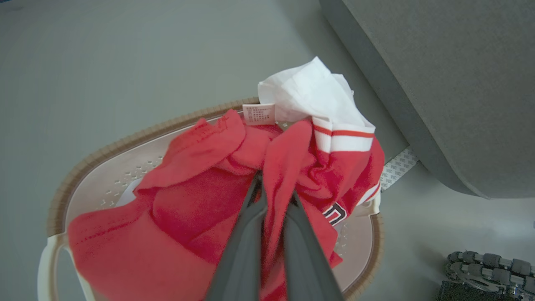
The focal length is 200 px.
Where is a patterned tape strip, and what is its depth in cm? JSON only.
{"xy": [399, 167], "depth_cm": 41.3}
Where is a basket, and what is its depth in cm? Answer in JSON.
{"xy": [125, 144], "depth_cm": 19.1}
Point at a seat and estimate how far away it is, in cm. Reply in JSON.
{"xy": [460, 83], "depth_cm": 26.1}
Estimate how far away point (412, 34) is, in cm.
28.1
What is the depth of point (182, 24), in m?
0.385
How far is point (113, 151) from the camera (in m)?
0.189
